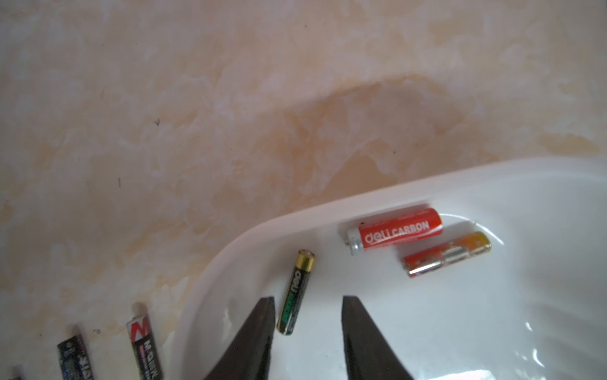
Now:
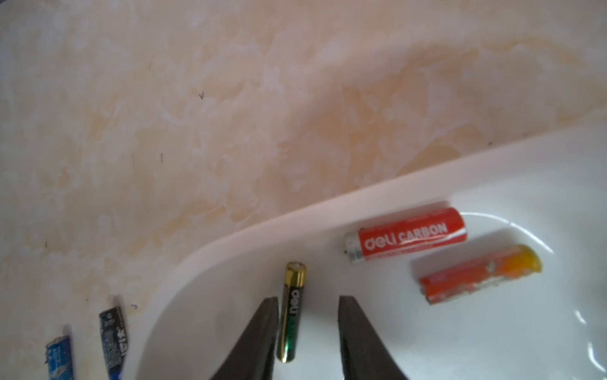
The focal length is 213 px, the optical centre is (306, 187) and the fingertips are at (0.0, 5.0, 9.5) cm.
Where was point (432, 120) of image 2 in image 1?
[353, 137]
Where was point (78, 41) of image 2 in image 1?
[18, 71]
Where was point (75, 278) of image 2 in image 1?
[24, 314]
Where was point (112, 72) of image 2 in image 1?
[60, 101]
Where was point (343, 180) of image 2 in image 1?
[289, 189]
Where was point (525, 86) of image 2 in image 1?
[414, 109]
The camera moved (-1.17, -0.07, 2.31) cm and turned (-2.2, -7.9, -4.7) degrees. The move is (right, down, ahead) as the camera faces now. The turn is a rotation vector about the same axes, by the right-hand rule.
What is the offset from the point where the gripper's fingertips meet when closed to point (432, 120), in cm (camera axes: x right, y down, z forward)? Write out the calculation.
Match in image 1: (353, 137)
Lens distortion: small
Without the rotation = (353, 137) rotated by (2.2, 7.9, 4.7) degrees = (390, 131)
Shift in x = 390 − 432 = -42 px
Pixels from centre = 390 − 306 = 84 px
Depth = (focal length × move right − pixels from centre × move ahead) / shift = (213 × (-1.17) − 84 × 2.31) / (-42) = (-249.21 − 194.04) / (-42) = -443.25 / (-42) = 10.6 cm
Right of the camera ≈ 6.3 cm
Down from the camera ≈ -3.1 cm
Offset = (right, down, depth) − fingertips = (6.3, -3.1, 10.6) − (0.0, 5.0, 9.5) = (6.3, -8.1, 1.1) cm
If I closed now, would that point be between the fingertips? no
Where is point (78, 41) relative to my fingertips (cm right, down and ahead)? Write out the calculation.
Match in image 1: (18, 71)
Lens distortion: small, but non-square pixels can throw off triangulation
Estimated depth ≈ 17.2 cm
Right of the camera ≈ -18.5 cm
Down from the camera ≈ -11.0 cm
Offset = (right, down, depth) − fingertips = (-18.5, -11.0, 17.2) − (0.0, 5.0, 9.5) = (-18.5, -16.0, 7.7) cm
If I closed now, would that point be between the fingertips? no
